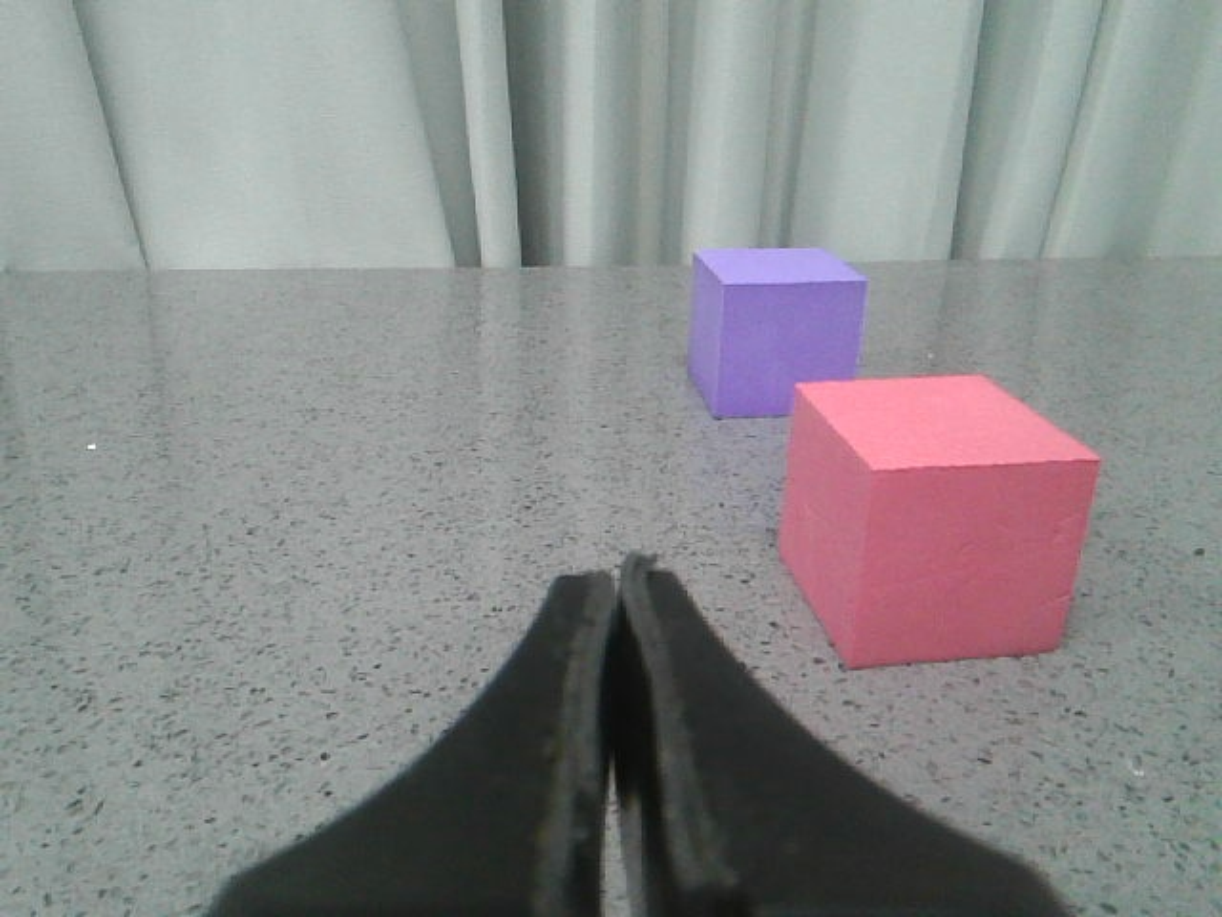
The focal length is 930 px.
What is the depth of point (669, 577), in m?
0.115
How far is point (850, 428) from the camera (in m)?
0.248
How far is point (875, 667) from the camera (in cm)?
24.8
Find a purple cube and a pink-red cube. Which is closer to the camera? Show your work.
Purple cube: at (772, 329), depth ~ 38.7 cm
Pink-red cube: at (938, 514), depth ~ 23.2 cm
Comparison: 23.2 < 38.7
Closer to the camera: pink-red cube
